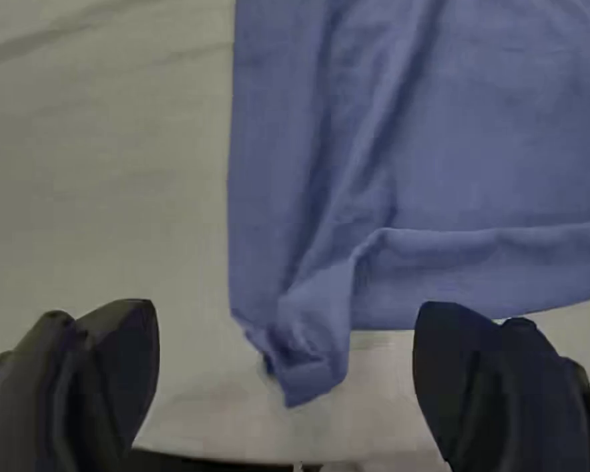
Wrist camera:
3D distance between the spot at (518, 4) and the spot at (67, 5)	417 millimeters
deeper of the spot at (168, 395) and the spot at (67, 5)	the spot at (67, 5)
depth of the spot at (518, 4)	253 millimeters
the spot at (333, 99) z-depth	235 millimeters
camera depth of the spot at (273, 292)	220 millimeters
